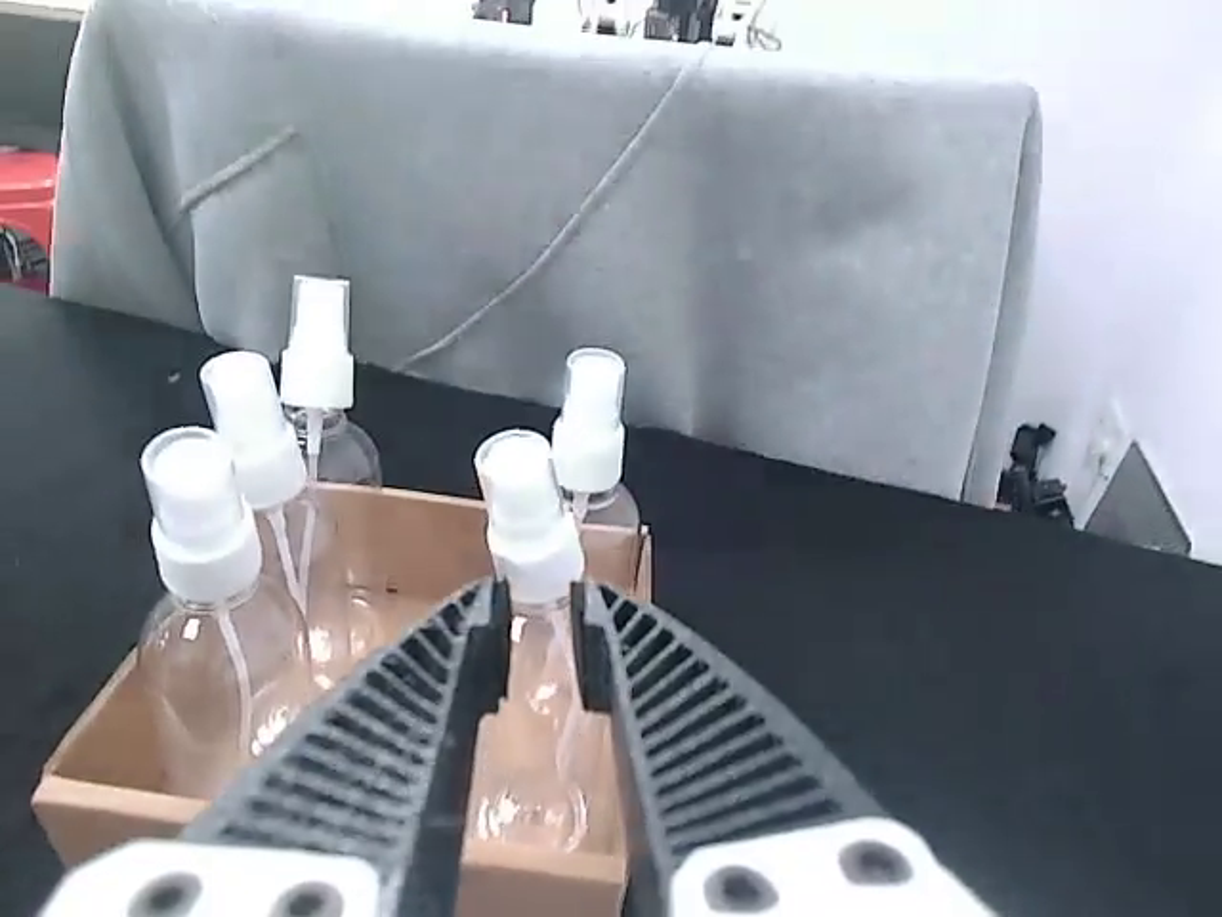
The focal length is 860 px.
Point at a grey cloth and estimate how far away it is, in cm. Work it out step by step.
Position in the image: (764, 285)
Endpoints: (63, 179), (1022, 296)
Size in pixels = √((1022 − 63)² + (296 − 179)²) = 966 px
Actual size ≈ 54.5 cm
Depth = focal length × actual size ÷ size in pixels = 860 × 54.5 ÷ 966 = 48.5 cm
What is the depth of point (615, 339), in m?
0.50
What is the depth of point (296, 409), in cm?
28.9
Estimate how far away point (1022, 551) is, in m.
0.42
